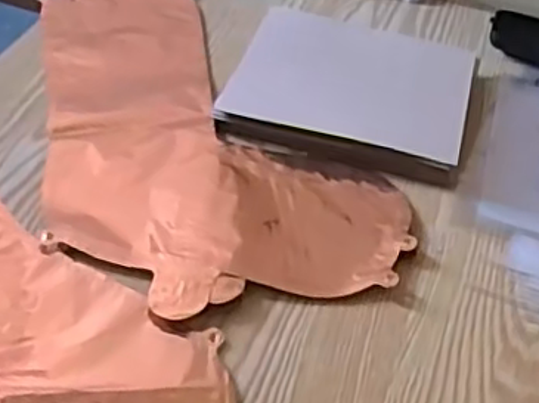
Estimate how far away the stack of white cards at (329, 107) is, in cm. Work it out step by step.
Endpoints: (234, 68), (465, 125)
Physical size ≈ 19.8 cm
Size in the image = √((465 - 234)² + (125 - 68)²) = 238 px
Focal length ≈ 830 px
Distance from the camera = focal length · physical size / size in the image = 830 · 19.8 / 238 = 69.1 cm
